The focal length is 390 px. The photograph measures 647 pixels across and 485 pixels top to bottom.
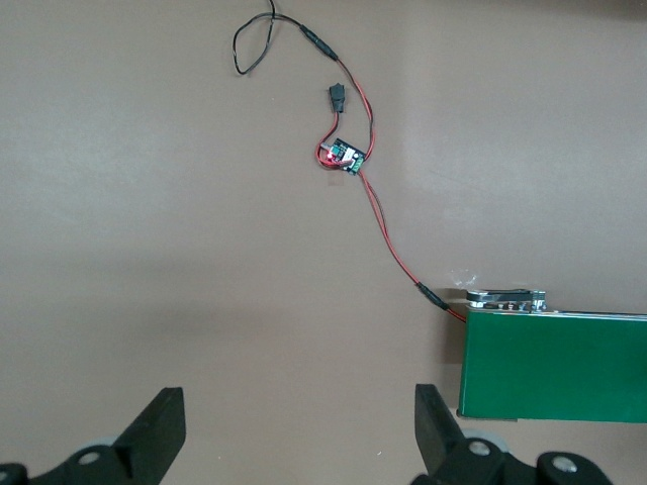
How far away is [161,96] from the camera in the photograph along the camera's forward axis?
0.557 metres

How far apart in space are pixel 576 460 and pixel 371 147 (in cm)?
51.4

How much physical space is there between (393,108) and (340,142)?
3.66 inches

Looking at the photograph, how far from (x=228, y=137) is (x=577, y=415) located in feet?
2.062

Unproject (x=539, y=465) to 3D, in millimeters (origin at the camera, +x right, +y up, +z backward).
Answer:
(56, -57, -101)

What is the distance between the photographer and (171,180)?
0.570 metres

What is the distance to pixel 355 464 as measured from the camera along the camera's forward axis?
24.36 inches

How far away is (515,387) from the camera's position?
54.0cm

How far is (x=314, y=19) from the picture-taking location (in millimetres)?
550

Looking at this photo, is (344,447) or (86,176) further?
(344,447)

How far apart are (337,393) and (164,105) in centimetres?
50.0

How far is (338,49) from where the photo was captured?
55.5 cm

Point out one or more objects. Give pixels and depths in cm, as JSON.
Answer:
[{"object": "belt", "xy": [556, 364], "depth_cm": 53.7}]

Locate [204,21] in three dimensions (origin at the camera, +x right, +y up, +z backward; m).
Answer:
(-0.172, 0.318, -0.548)

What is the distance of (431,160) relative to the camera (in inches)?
22.59

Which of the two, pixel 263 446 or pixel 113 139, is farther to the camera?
pixel 263 446

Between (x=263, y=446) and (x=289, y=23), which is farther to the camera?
(x=263, y=446)

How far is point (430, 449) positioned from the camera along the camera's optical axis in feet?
0.427
